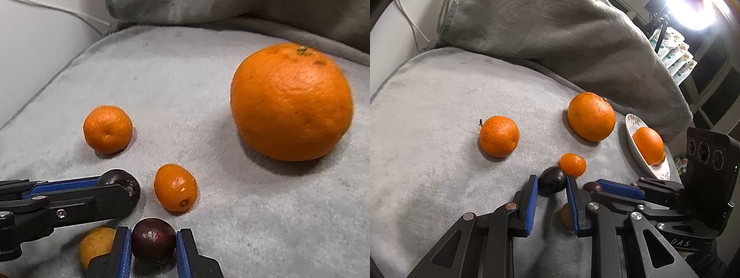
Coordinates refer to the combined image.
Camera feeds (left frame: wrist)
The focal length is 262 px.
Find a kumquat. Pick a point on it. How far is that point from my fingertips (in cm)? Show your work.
Where the fingertips would meet: at (152, 241), depth ≈ 12.9 cm
Kumquat: at (175, 187), depth ≈ 13.7 cm
Ahead = object depth - fingertip depth = 13.7 - 12.9 = 0.8 cm
Right of the fingertips ≈ 1.2 cm
Down from the fingertips ≈ -2.7 cm
Straight-line distance = sqrt(ahead^2 + right^2 + down^2) = sqrt(0.8^2 + 1.2^2 + (-2.7)^2) = 3.1 cm
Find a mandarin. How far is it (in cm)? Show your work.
Position in the image: (107, 127)
Edges: (91, 111), (125, 148)
Size in the image = sqrt((125 - 91)^2 + (148 - 111)^2) = 50 px
True size ≈ 3.8 cm
Distance = focal length * true size / size in the image = 262 * 3.8 / 50 = 19.9 cm
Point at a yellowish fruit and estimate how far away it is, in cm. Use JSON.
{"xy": [96, 245], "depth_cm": 13.0}
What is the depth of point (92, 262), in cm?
9.8
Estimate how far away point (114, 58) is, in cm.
30.4
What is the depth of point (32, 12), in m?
0.289
